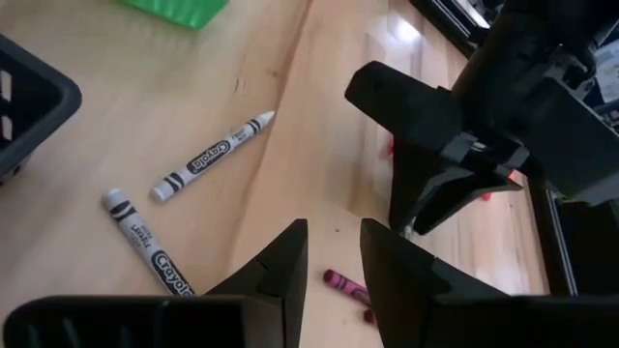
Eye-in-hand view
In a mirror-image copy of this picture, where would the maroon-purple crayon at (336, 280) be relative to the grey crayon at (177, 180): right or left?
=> Left
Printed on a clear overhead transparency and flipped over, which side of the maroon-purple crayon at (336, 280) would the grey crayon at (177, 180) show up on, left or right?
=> Right
